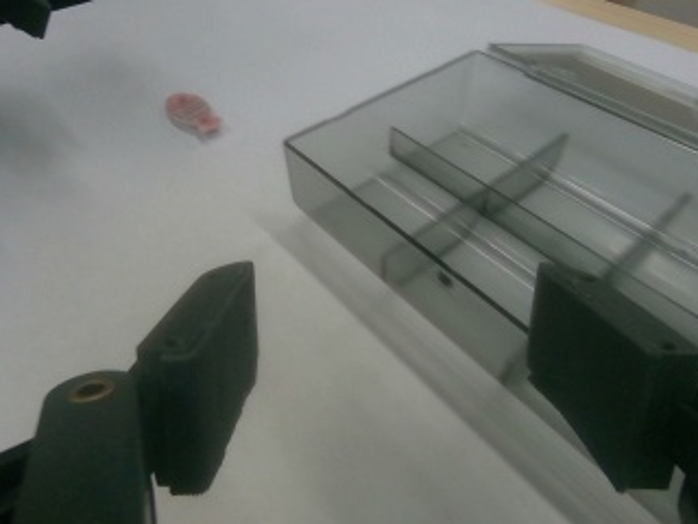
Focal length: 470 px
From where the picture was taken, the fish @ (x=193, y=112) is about 11.3 inches away.
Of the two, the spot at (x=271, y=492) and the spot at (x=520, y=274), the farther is the spot at (x=520, y=274).
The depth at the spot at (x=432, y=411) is 6.5 inches.
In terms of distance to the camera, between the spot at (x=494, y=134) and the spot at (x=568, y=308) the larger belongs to the spot at (x=494, y=134).
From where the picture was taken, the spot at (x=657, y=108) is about 11.0 inches away.
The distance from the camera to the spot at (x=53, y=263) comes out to 8.5 inches.
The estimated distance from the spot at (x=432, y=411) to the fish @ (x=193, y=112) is 8.9 inches.
